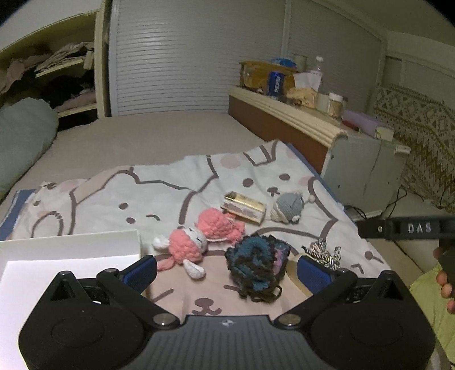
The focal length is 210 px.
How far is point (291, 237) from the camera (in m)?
0.345
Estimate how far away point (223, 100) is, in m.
1.028
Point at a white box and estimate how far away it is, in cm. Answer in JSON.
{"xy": [68, 250], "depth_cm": 26.1}
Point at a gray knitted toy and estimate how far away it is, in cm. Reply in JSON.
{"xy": [287, 207], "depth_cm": 35.4}
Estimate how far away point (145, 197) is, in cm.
41.1
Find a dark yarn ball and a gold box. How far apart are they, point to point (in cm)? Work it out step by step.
Dark yarn ball: at (257, 263), depth: about 24.6 cm
Gold box: at (244, 207), depth: about 35.6 cm
Offset in the image plane: about 6.8 cm
Depth offset = 35.6 - 24.6 = 11.0 cm
Straight-line distance = sqrt(offset in the image plane^2 + depth offset^2) = sqrt(6.8^2 + 11.0^2) = 12.9 cm
